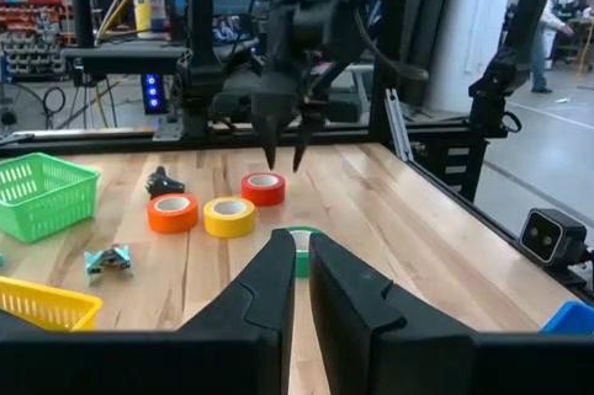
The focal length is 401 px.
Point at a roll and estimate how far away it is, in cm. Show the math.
Position in the image: (263, 186)
Opposite edges: (241, 189), (284, 189)
Apparent span = 284 - 241 = 43 px
Physical span ≈ 5.8 cm
Distance from the camera = focal length · physical span / apparent span = 401 · 5.8 / 43 = 54.1 cm
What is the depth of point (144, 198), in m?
0.555
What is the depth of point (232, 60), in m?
0.675
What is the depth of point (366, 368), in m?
0.063
